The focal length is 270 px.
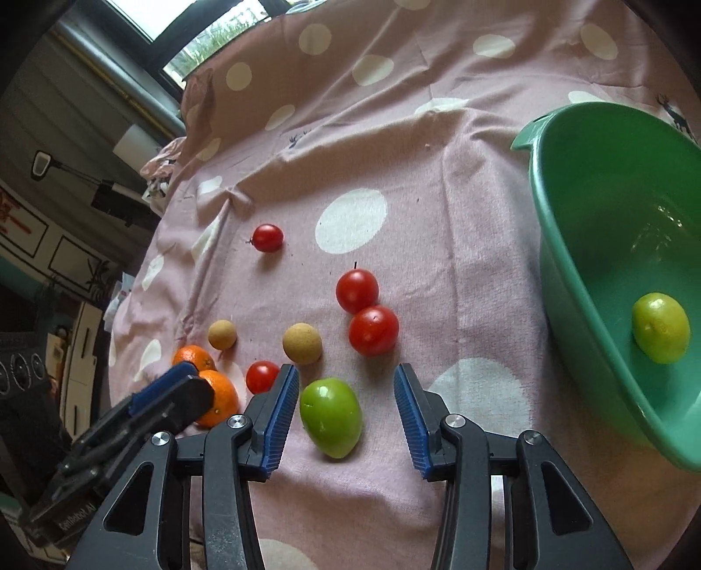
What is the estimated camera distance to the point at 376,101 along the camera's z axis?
0.898ft

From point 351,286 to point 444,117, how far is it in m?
0.174

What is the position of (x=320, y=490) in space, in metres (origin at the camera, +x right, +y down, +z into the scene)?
(-0.015, 0.096, 0.113)

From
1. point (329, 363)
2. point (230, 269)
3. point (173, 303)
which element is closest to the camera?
point (329, 363)

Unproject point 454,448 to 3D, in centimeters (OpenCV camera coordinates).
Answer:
(3.2, 4.5, 7.0)

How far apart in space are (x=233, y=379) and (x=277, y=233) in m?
0.137

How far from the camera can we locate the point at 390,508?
94mm

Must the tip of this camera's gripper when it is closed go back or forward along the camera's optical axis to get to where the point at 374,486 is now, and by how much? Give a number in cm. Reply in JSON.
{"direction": "back", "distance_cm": 2.6}

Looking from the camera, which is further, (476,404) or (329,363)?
(329,363)

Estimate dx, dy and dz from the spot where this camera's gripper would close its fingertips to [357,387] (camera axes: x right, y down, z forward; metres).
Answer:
(0.004, 0.017, 0.033)

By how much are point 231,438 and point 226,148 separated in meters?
0.576

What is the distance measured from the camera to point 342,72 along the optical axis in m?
0.330

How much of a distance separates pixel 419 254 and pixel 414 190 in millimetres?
64

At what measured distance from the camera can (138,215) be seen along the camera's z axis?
3.307 feet

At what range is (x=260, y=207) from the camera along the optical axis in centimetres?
29.3

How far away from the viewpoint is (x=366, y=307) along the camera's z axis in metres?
0.169

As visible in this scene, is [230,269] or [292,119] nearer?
[230,269]

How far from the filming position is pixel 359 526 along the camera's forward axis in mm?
106

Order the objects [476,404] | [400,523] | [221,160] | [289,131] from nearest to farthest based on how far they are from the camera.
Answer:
[400,523], [476,404], [289,131], [221,160]

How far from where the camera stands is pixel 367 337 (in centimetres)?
15.1

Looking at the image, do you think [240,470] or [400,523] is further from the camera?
[400,523]

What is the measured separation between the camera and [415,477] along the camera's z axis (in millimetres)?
106

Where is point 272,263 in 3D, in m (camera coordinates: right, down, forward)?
(-0.073, -0.036, 0.247)

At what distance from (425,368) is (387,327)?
3.2 cm

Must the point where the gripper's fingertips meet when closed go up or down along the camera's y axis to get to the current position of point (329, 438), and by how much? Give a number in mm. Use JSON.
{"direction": "down", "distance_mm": 35}

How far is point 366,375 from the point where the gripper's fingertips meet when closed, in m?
0.036

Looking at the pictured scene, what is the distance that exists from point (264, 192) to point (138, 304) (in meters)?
0.306
